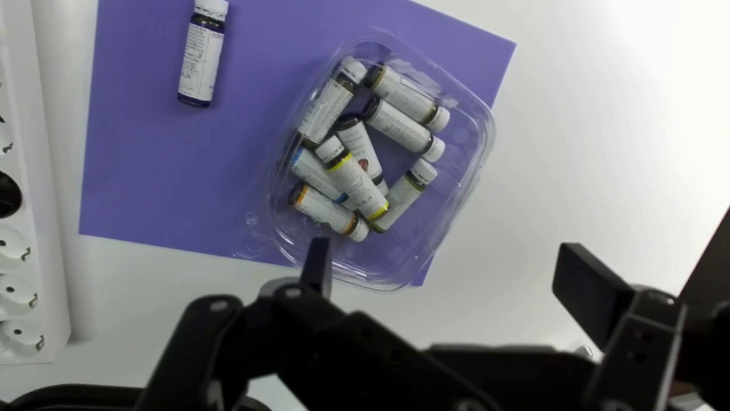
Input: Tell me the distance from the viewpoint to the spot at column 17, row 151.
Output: 290 millimeters
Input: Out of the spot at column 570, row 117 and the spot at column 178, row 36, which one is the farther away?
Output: the spot at column 570, row 117
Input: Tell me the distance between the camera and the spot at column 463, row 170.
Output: 419 millimeters
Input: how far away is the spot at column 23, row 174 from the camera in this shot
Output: 296 millimeters
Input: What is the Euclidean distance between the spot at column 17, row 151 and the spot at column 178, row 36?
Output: 137 millimeters
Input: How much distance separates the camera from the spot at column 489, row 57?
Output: 381 millimeters
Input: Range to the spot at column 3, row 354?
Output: 348 millimeters
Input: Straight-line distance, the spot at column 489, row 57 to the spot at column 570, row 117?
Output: 115 millimeters
